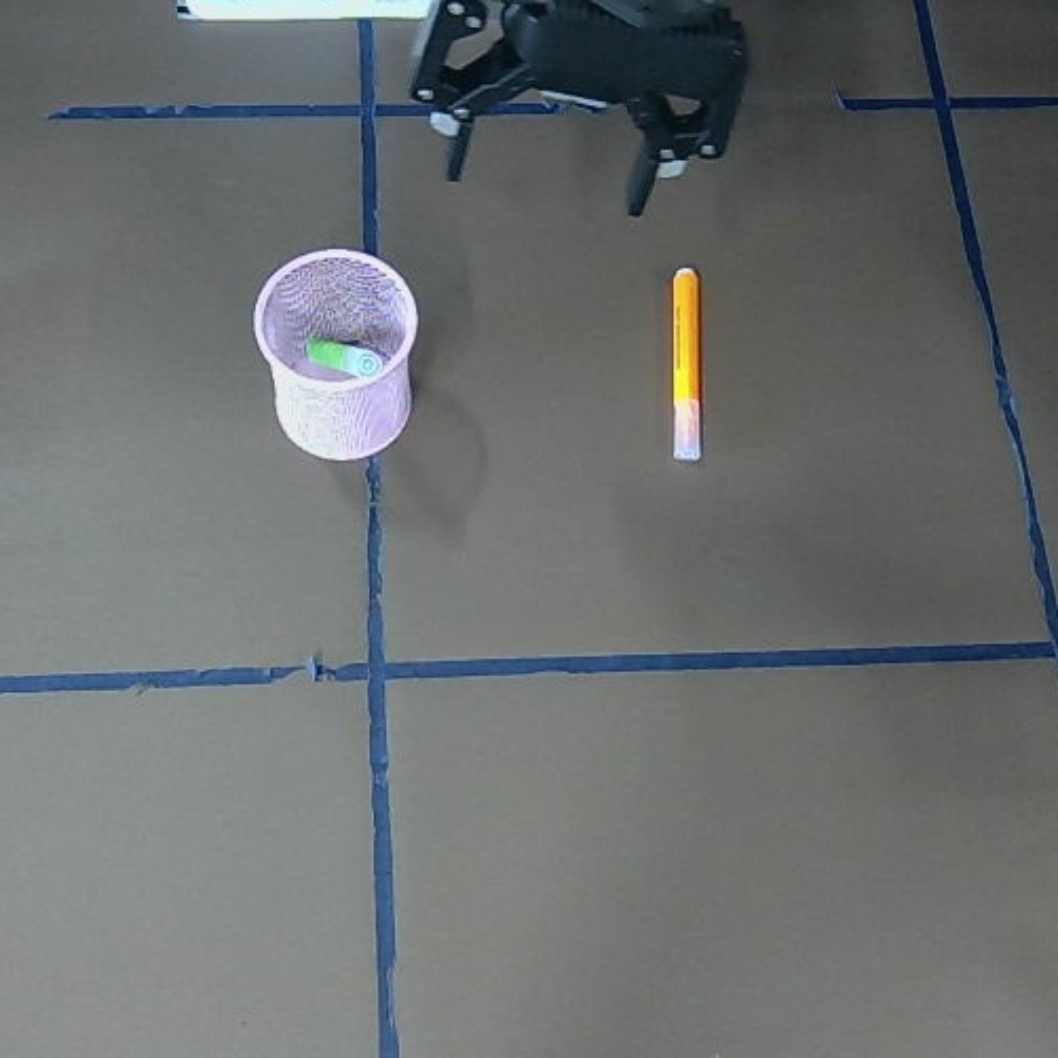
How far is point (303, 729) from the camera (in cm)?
81.5
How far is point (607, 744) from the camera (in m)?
0.819
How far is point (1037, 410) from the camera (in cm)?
92.2
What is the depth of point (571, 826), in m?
0.805
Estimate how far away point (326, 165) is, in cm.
97.3
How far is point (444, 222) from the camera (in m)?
0.960
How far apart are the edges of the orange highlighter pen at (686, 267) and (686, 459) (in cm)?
13.1
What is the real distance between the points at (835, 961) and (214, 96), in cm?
67.5
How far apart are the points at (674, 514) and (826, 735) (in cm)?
15.8
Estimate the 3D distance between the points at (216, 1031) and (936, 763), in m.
0.420
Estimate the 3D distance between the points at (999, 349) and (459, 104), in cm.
44.9
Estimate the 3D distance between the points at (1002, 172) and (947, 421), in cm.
20.7
